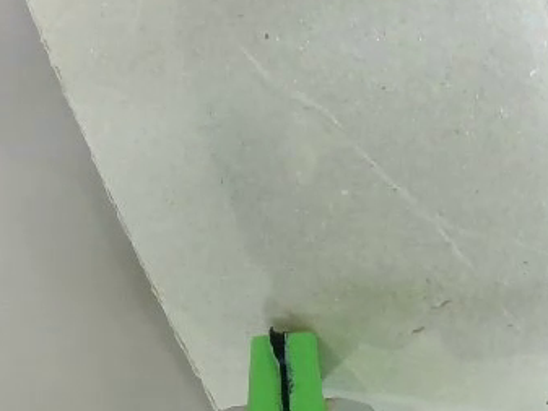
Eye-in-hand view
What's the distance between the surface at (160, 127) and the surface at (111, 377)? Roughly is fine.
Roughly 138 mm.
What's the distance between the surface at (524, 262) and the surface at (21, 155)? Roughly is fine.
Roughly 169 mm.
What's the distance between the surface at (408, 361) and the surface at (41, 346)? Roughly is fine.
Roughly 156 mm.
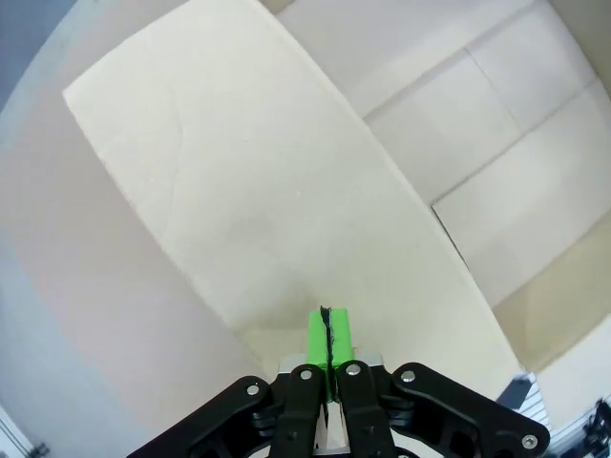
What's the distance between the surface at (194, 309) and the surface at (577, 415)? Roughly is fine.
Roughly 414 mm.
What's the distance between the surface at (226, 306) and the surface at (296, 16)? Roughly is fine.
Roughly 249 mm.
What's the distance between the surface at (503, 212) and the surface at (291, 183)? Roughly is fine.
Roughly 213 mm.
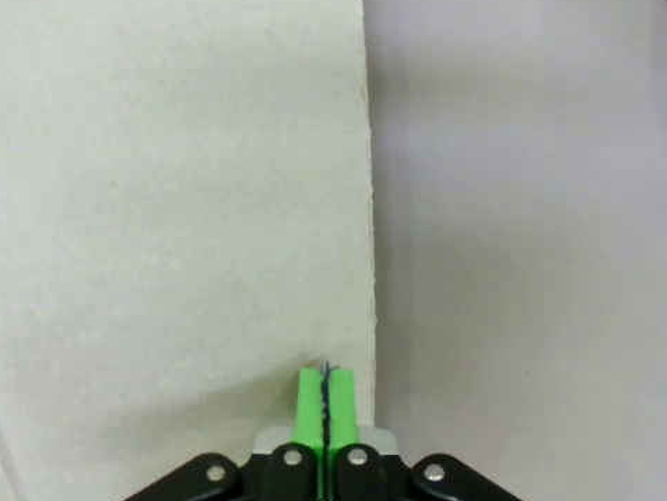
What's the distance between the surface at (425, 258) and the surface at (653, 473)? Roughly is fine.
Roughly 170 mm.
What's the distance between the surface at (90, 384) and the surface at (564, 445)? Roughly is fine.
Roughly 196 mm.
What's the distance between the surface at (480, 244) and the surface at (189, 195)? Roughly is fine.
Roughly 110 mm.
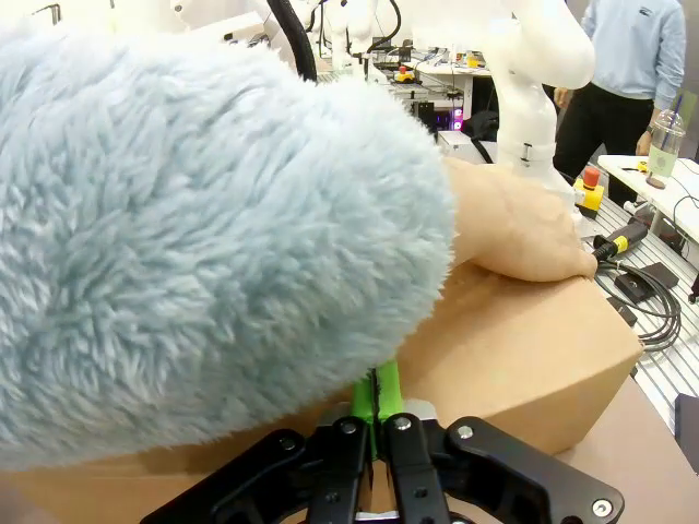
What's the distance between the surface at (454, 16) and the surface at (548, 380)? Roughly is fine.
Roughly 2520 mm.
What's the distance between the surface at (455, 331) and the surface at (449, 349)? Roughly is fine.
Roughly 14 mm.
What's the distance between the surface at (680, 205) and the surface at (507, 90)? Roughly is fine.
Roughly 527 mm.
